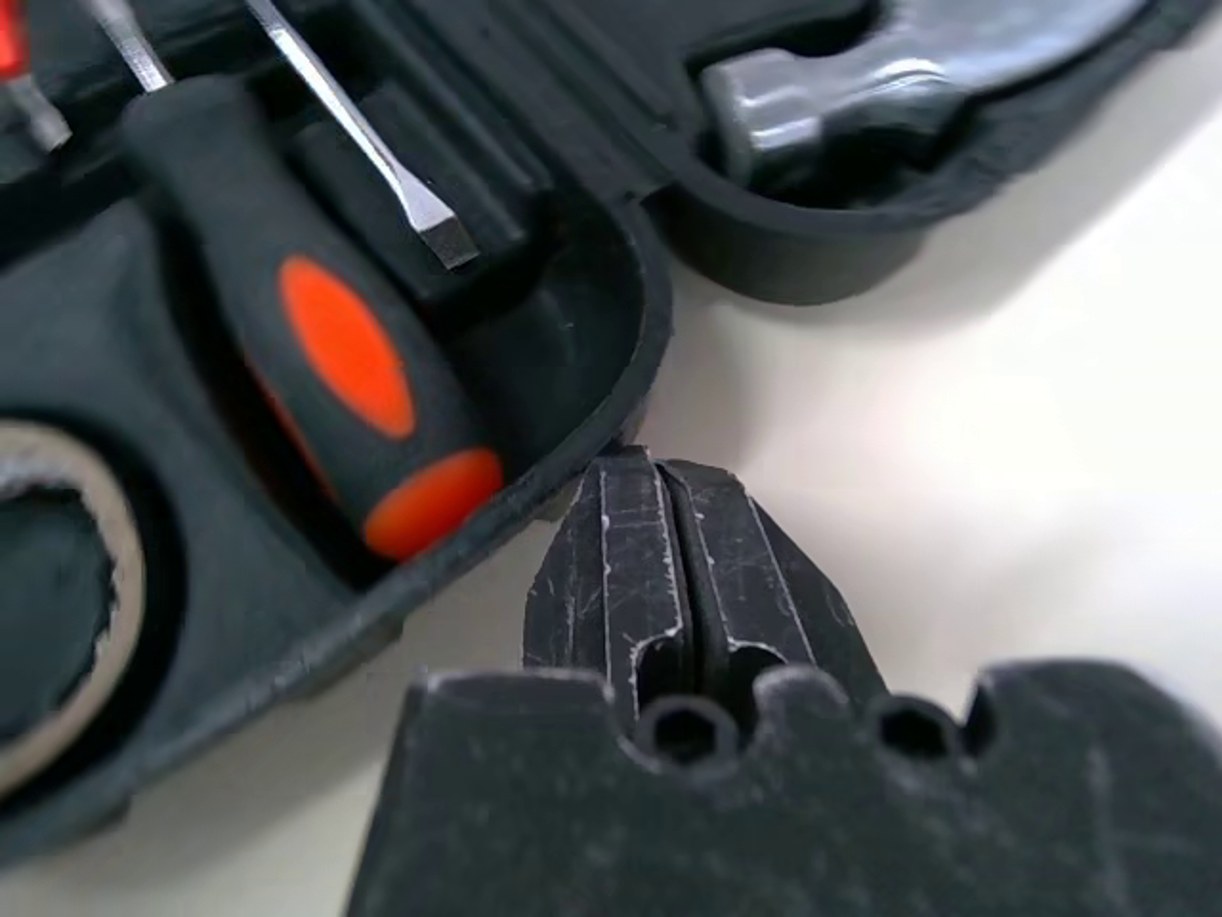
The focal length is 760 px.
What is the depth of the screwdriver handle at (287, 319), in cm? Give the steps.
True size ≈ 2.2 cm
Opposite edges: (242, 350), (369, 266)
Apparent size = √((369 - 242)² + (350 - 266)²) = 152 px
Distance = focal length × true size / apparent size = 760 × 2.2 / 152 = 11.0 cm
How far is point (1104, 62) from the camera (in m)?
0.124
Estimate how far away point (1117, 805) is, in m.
0.045
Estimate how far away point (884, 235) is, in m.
0.119
